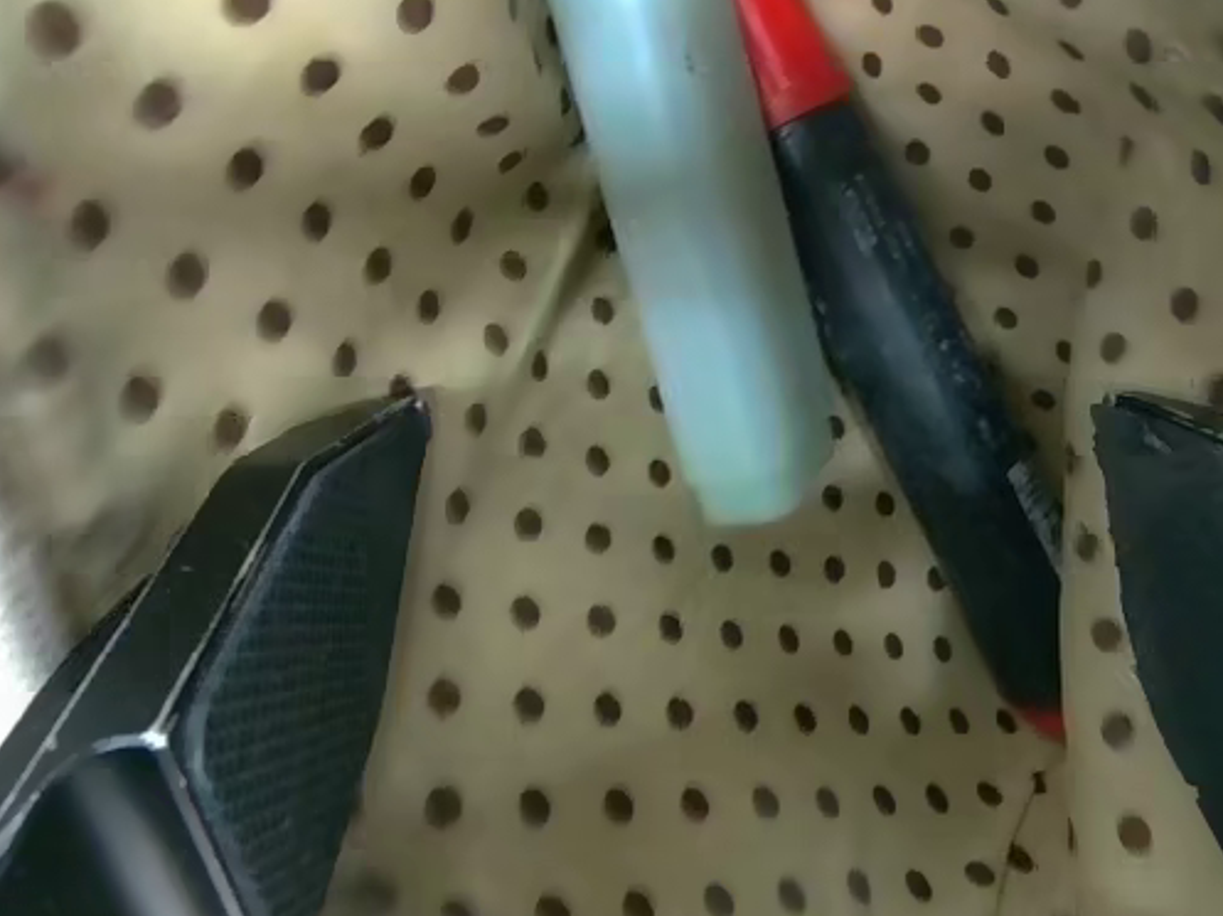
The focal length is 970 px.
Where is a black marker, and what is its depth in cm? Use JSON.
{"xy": [901, 363], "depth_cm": 11.5}
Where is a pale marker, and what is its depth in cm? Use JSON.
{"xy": [670, 215], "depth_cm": 11.5}
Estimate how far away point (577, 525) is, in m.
0.115
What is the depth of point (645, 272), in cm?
10.9
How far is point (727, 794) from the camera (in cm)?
11.4
